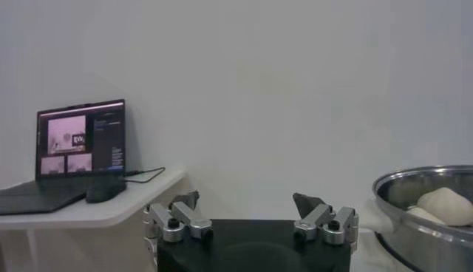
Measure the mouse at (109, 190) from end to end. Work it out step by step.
Physical span ~ 9.1 cm
Opposite edges: (86, 194), (125, 188)
Span in pixels = sqrt((125 - 86)**2 + (194 - 188)**2) = 39 px
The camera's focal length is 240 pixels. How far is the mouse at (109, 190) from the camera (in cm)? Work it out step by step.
Distance from the camera = focal length * physical span / span in pixels = 240 * 9.1 / 39 = 56.0 cm
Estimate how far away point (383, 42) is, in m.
0.65
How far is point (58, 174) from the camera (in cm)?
82.1
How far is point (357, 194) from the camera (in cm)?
69.8
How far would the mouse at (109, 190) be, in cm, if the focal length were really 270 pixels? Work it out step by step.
Distance from the camera = focal length * physical span / span in pixels = 270 * 9.1 / 39 = 63.0 cm
